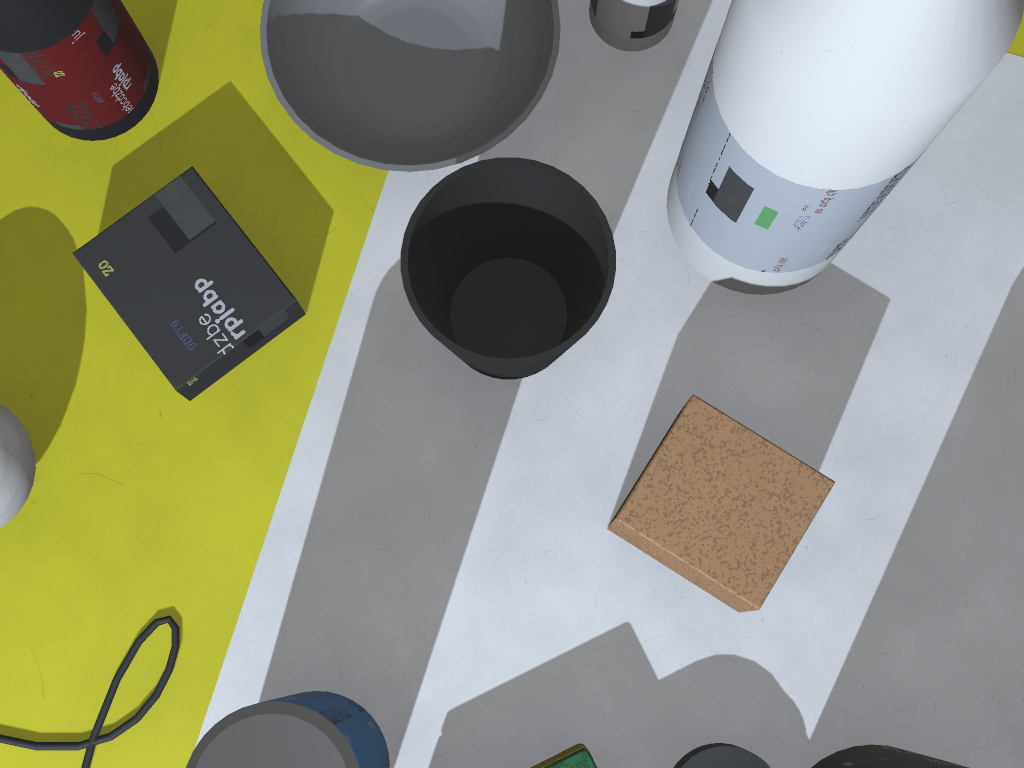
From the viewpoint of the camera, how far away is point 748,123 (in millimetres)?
488

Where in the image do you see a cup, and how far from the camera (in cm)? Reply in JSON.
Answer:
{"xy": [508, 264], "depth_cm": 65.6}

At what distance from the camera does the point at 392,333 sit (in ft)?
2.15

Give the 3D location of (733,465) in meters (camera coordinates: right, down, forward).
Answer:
(0.094, 0.035, 0.588)

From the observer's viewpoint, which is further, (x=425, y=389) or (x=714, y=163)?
(x=425, y=389)

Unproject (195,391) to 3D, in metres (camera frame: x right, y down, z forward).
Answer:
(-0.147, 0.003, 0.640)

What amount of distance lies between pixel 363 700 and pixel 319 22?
0.32 meters

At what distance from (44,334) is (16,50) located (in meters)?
0.14

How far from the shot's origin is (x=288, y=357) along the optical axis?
0.65m

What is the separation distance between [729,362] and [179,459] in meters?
0.26

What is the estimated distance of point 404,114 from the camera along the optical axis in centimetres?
67.0

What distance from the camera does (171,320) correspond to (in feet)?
2.05

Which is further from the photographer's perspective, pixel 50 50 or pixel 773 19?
pixel 50 50

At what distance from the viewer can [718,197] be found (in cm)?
56.4

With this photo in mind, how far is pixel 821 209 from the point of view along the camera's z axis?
0.53 m

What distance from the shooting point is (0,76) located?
2.224 feet

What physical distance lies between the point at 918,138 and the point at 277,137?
0.33 metres
